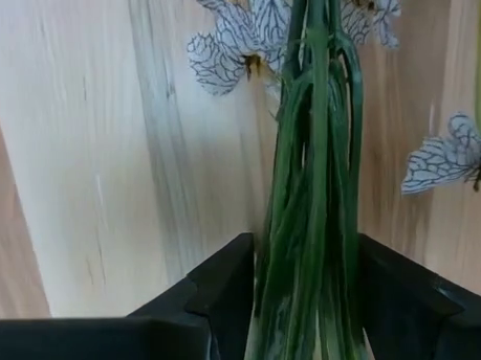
**Question:** Estimate the distance between the camera and the green flower stem at 478,93. Use inches. A rough figure will do.
**Answer:** 4 inches.

**Question:** Move the jaws to point at the green flower stem at 478,93: how far each way, in inches? A rough figure will do.
**Answer:** Right: 2 inches and up: 2 inches.

